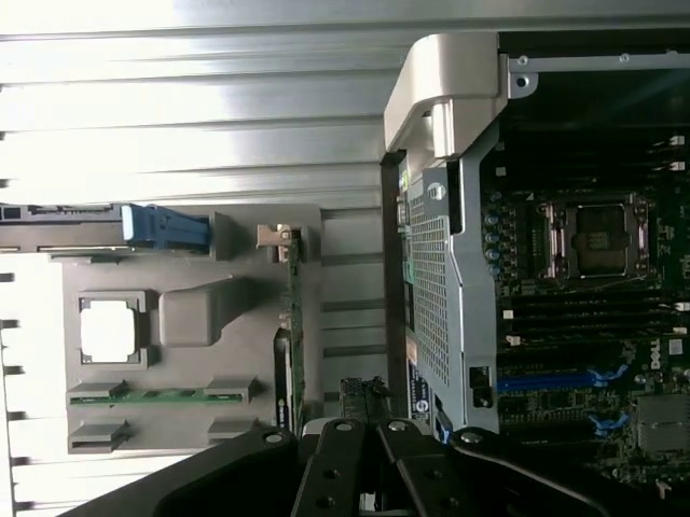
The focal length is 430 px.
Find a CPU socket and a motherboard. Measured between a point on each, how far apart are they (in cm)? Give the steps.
CPU socket: at (597, 232), depth ≈ 35.1 cm
Motherboard: at (585, 210), depth ≈ 35.1 cm
Offset in the image plane ≈ 2.1 cm
Depth offset = 35.1 − 35.1 = 0.0 cm
Distance = √(offset in the image plane² + depth offset²) = √(2.1² + 0.0²) = 2.1 cm
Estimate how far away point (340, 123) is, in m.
0.365
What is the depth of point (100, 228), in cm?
20.7
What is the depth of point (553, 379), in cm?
35.1
